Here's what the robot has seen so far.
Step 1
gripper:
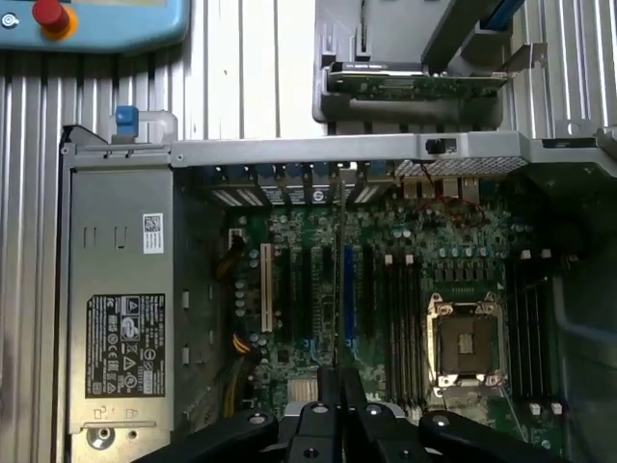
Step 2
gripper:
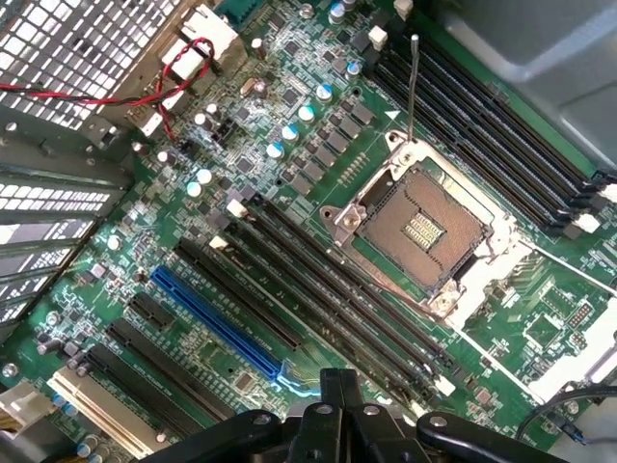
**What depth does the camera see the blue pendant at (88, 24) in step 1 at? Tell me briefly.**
The depth is 38.4 cm.

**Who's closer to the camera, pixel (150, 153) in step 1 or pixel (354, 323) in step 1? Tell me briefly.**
Going with pixel (150, 153) in step 1.

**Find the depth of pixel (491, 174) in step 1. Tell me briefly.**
36.2 cm.

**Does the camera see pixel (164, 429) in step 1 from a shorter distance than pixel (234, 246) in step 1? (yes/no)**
yes

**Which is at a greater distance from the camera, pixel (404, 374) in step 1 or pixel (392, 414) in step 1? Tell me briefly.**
Pixel (404, 374) in step 1.

